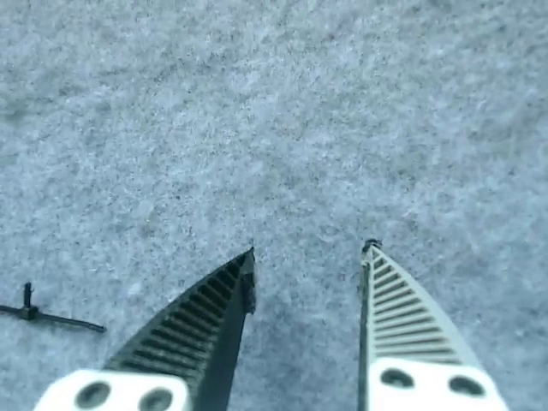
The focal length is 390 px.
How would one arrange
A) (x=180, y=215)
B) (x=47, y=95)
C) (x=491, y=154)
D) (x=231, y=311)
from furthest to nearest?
(x=47, y=95), (x=180, y=215), (x=491, y=154), (x=231, y=311)

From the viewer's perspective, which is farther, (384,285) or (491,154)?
(491,154)

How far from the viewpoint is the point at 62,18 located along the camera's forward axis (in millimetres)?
178

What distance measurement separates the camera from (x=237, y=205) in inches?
5.56

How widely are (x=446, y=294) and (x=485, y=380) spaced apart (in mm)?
49

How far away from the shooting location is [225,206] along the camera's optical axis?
0.142 m

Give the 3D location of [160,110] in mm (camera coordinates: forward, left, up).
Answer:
(157, 45, 39)

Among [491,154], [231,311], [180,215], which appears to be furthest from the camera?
[180,215]

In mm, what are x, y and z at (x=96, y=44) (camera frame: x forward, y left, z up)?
(171, 78, 71)

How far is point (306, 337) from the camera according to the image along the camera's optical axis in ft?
0.417

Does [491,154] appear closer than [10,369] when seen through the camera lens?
Yes

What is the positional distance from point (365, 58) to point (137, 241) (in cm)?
10.9

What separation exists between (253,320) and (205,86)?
0.091 metres

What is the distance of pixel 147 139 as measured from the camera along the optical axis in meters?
0.155

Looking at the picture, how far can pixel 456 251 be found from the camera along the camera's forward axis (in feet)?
0.399

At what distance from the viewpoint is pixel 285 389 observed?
0.126 metres

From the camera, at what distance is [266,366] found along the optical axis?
0.128 metres

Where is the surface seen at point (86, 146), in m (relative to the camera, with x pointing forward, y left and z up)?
(0.162, 0.078, 0.025)

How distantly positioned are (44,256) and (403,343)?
0.460 feet

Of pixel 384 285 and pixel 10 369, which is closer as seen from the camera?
pixel 384 285

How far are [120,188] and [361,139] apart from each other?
0.095 metres

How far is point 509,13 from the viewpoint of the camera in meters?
0.132
